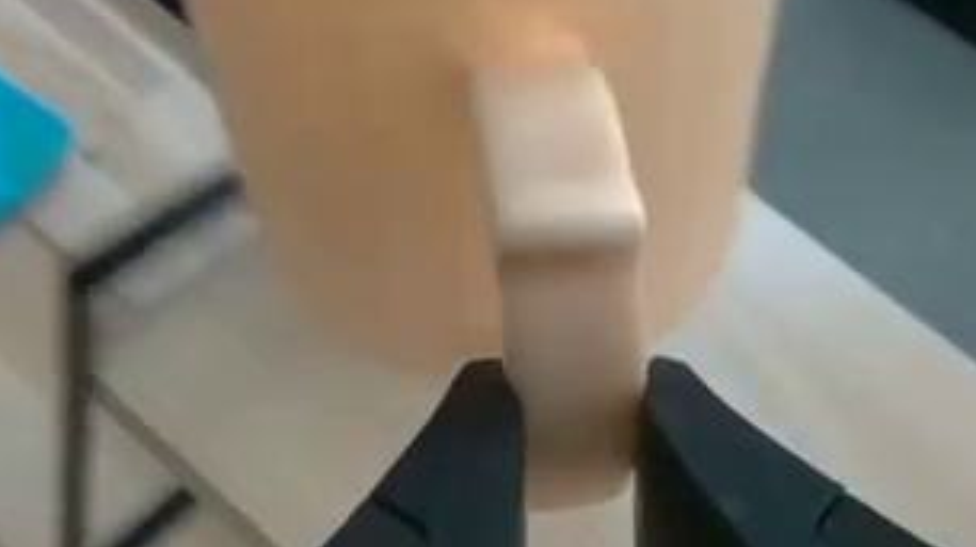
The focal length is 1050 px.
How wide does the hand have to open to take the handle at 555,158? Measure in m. 0.012 m
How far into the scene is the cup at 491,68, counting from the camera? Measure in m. 0.110 m
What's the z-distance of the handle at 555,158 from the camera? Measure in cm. 9.6 cm
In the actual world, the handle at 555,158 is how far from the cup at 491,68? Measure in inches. 0.7 in
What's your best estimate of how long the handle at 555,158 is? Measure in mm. 45 mm
